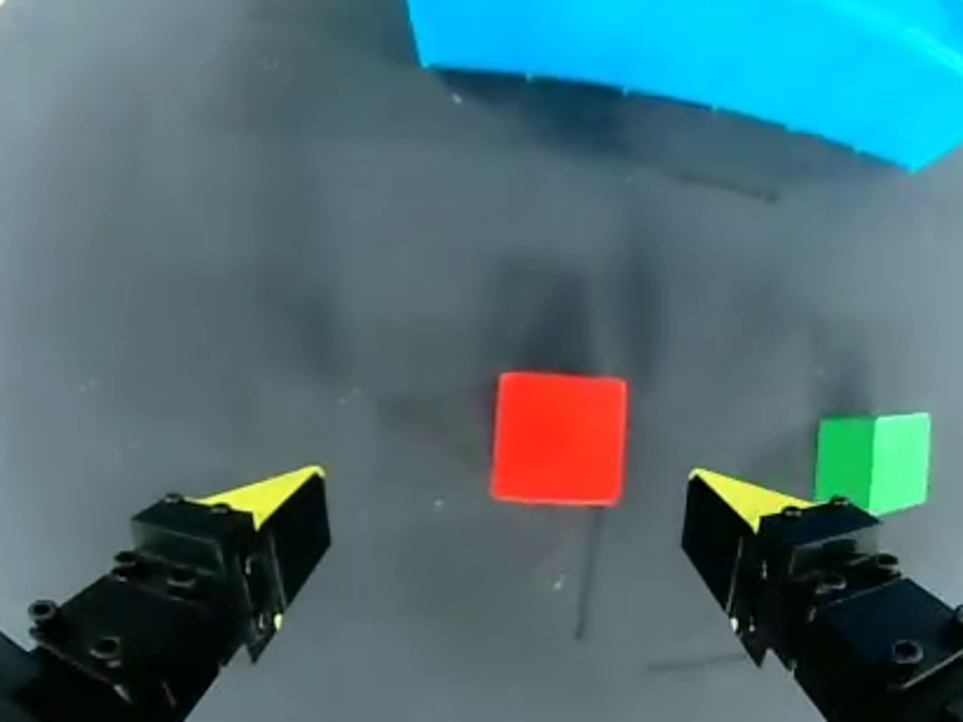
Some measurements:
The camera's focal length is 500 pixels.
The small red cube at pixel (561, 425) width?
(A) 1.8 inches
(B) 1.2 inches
B
